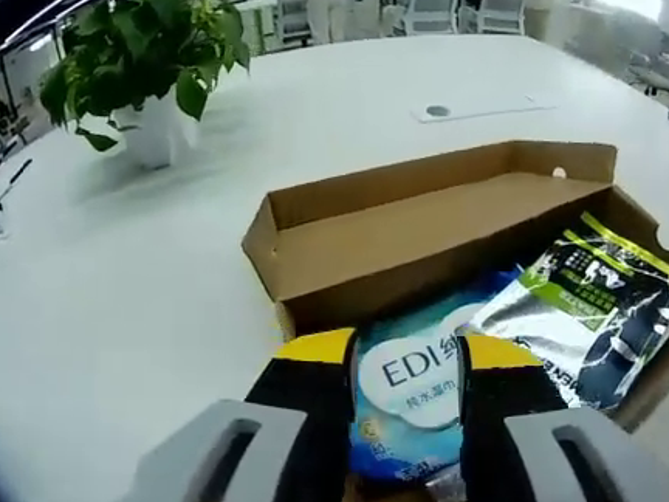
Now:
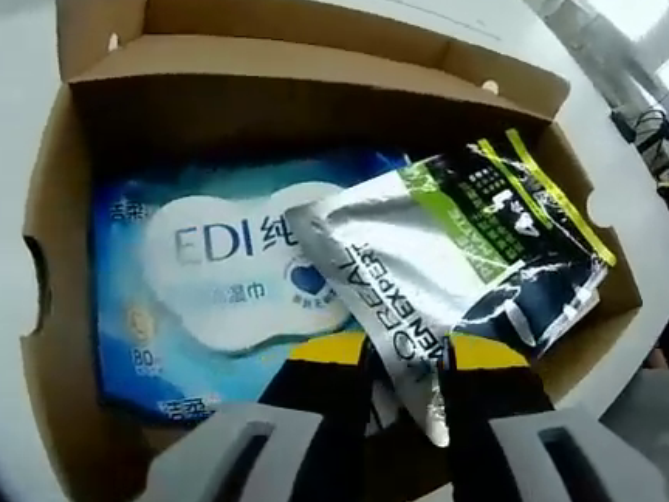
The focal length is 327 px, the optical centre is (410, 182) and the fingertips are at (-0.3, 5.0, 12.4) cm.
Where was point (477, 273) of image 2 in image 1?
[588, 327]
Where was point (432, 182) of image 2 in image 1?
[542, 278]
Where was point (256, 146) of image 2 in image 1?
[415, 295]
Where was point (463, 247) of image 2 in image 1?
[574, 314]
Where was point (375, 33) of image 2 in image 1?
[455, 165]
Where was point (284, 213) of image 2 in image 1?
[453, 332]
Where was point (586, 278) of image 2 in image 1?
[666, 299]
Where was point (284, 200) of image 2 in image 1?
[449, 324]
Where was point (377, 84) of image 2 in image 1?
[482, 235]
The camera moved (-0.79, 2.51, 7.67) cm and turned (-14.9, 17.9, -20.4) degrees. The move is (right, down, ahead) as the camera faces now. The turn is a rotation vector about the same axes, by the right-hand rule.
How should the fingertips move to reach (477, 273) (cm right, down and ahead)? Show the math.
In image 1: (588, 327)
Lens distortion: too large to triangulate
Depth by eye ≈ 14.4 cm
Right of the camera ≈ 3.1 cm
Down from the camera ≈ 4.1 cm
Offset = (right, down, depth) − fingertips = (3.1, 4.1, 14.4) − (-0.3, 5.0, 12.4) = (3.4, -0.9, 2.0) cm
Would closing now pinch that exact spot? no
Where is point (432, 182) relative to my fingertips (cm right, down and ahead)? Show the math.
In image 1: (542, 278)
Lens distortion: too large to triangulate
Depth by eye ≈ 17.2 cm
Right of the camera = (x − centre x) × depth ÷ focal length = (432 − 410) × 17.2 ÷ 327 = 1.2 cm
Down from the camera = (y − centre y) × depth ÷ focal length = (182 − 182) × 17.2 ÷ 327 = 0.0 cm
Offset = (right, down, depth) − fingertips = (1.2, 0.0, 17.2) − (-0.3, 5.0, 12.4) = (1.5, -5.0, 4.8) cm
Would closing now pinch that exact spot? no
